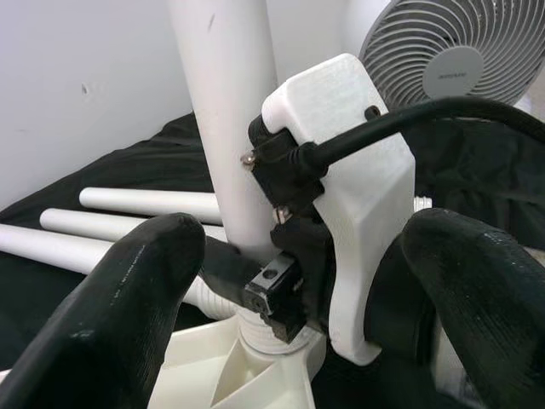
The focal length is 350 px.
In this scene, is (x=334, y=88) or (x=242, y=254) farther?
(x=242, y=254)

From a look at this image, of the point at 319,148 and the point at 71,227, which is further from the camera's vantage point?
the point at 71,227

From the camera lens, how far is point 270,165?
10.9cm

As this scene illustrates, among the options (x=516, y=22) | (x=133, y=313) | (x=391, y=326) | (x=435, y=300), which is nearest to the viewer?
(x=133, y=313)

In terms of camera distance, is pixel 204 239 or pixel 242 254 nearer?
pixel 204 239

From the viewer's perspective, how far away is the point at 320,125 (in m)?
0.110

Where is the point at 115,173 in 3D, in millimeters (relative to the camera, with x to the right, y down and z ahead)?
(-239, -46, 516)

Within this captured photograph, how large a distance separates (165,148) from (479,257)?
0.567m

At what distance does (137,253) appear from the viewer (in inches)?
2.70

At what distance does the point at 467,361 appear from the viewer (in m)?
0.073

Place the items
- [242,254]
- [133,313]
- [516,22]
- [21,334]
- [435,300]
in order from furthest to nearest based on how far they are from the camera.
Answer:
[516,22] → [21,334] → [242,254] → [435,300] → [133,313]

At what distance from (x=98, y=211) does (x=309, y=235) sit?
0.397 metres

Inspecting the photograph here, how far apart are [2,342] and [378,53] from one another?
536 millimetres

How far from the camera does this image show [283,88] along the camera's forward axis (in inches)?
4.29

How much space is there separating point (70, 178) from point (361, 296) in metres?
0.504

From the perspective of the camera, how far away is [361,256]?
0.118m

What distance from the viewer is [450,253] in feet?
0.256

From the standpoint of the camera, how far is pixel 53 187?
0.482 metres

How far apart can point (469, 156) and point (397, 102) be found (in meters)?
0.139

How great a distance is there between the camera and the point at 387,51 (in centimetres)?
47.3

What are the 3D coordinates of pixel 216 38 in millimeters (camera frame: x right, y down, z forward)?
(-22, -64, 133)

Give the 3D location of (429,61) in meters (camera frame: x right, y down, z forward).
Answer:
(0.212, -0.195, 0.467)

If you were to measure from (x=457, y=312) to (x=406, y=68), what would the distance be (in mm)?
481
